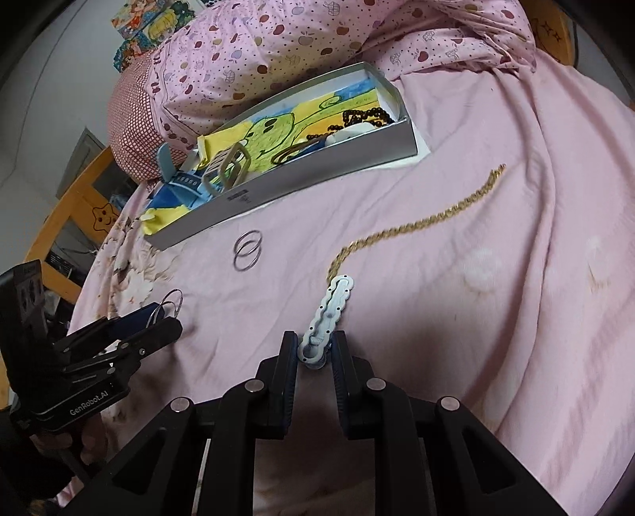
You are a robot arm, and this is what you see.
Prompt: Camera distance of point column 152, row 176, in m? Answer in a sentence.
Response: In this image, the depth of point column 152, row 176 is roughly 0.470 m.

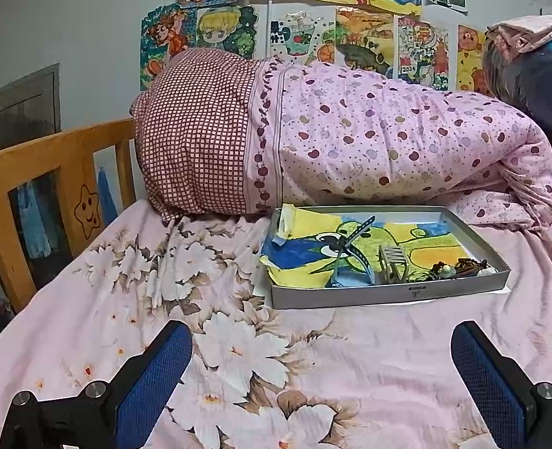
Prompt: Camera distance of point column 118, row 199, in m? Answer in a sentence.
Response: In this image, the depth of point column 118, row 199 is roughly 1.330 m.

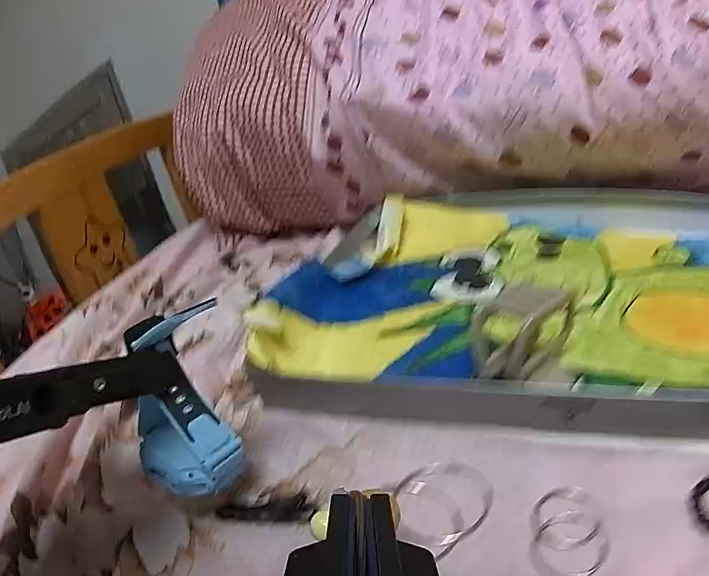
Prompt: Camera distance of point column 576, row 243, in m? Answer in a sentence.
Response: In this image, the depth of point column 576, row 243 is roughly 0.354 m.

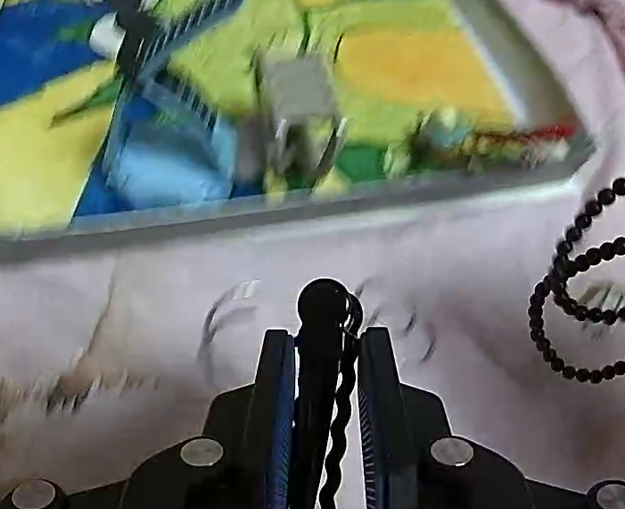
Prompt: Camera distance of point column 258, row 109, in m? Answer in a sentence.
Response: In this image, the depth of point column 258, row 109 is roughly 0.279 m.

